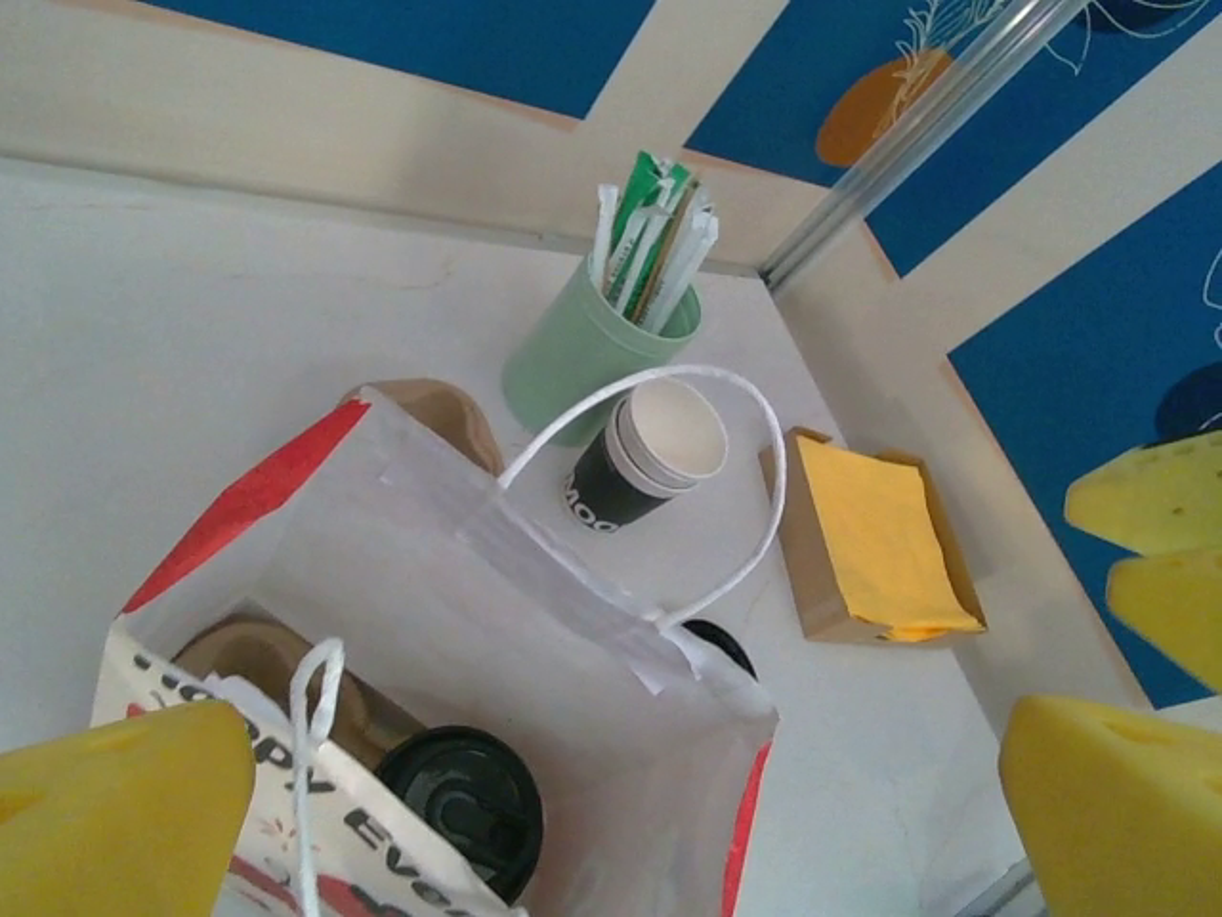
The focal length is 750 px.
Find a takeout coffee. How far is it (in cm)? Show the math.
Location: (461, 812)
Edge pixels: (416, 736), (538, 856)
Apparent span = √((538 - 416)² + (856 - 736)²) = 171 px
Physical span ≈ 8.1 cm
Distance = focal length · physical span / apparent span = 750 · 8.1 / 171 = 35.5 cm
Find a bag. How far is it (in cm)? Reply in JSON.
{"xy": [478, 593], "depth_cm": 33.8}
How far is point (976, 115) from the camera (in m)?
0.829
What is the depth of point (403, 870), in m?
0.222
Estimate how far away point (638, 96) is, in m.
0.704
